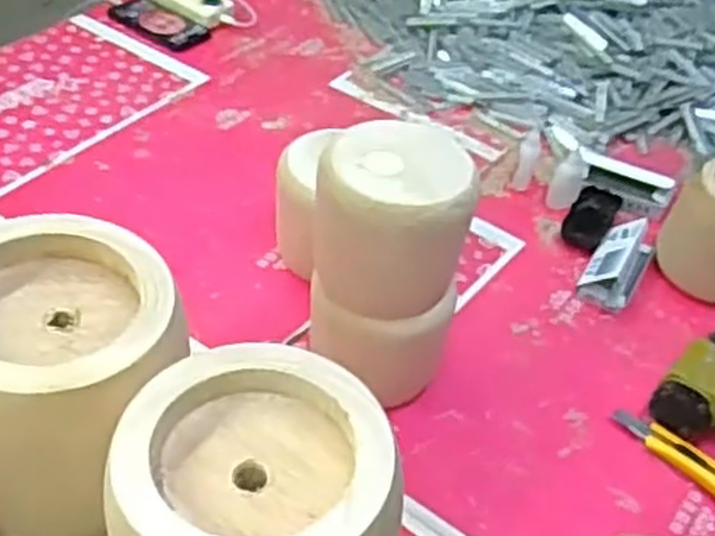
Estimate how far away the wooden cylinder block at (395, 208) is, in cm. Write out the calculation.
Endpoints: (395, 120), (395, 320)
Physical size: about 17.9 cm
Apparent size = 320 - 120 = 200 px
Focal length: about 890 px
Distance = focal length * physical size / apparent size = 890 * 17.9 / 200 = 79.7 cm
